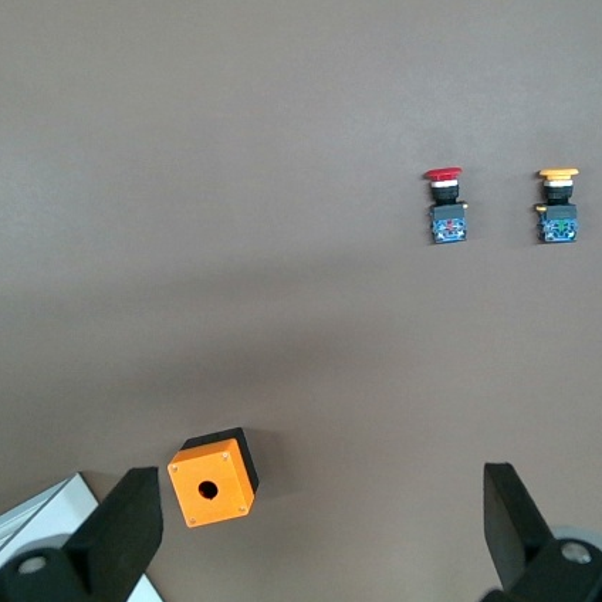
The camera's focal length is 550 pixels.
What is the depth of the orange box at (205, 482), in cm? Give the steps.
True size ≈ 8.8 cm
Opposite edges: (174, 491), (254, 469)
Size in pixels = √((254 - 174)² + (491 - 469)²) = 83 px
Distance = focal length · true size / size in pixels = 550 · 8.8 / 83 = 58.3 cm
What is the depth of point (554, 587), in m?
0.095
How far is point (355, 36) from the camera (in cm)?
57.4
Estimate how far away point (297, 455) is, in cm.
65.1
